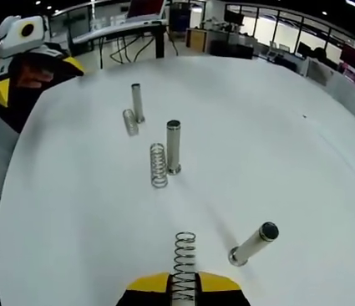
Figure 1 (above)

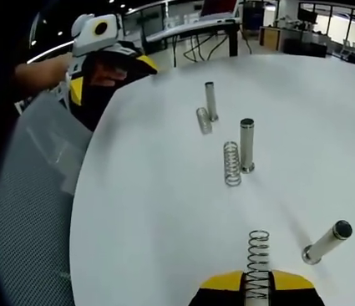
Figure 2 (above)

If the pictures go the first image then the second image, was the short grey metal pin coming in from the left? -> Yes.
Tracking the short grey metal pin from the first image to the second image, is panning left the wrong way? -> Yes.
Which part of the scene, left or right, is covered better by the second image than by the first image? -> Left.
